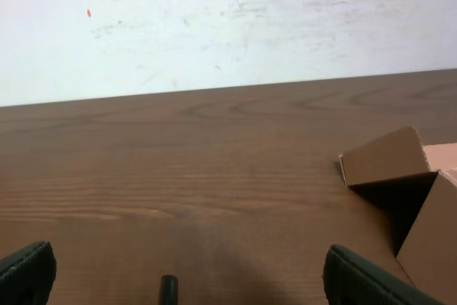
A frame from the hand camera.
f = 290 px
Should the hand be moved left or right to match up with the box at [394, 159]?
Right.
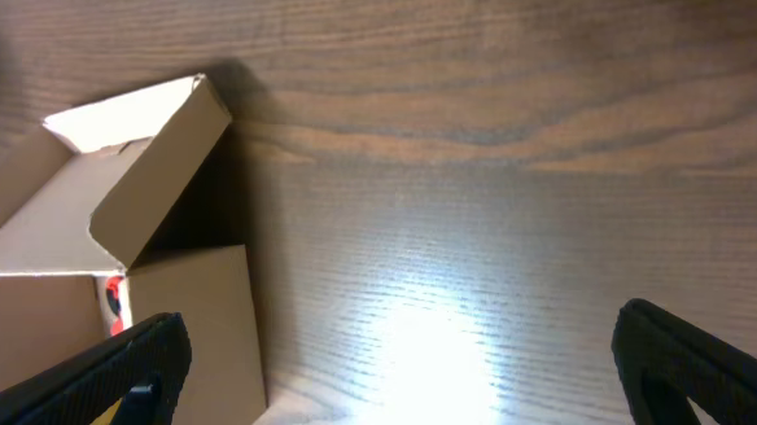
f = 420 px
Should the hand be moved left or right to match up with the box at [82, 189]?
Left.
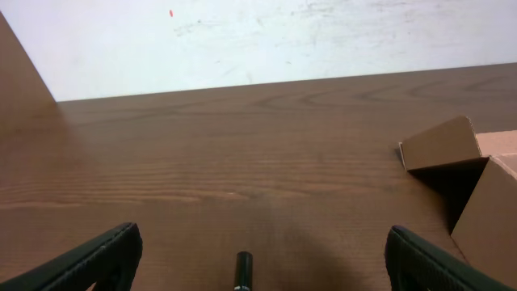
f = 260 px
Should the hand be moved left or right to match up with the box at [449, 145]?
Right.
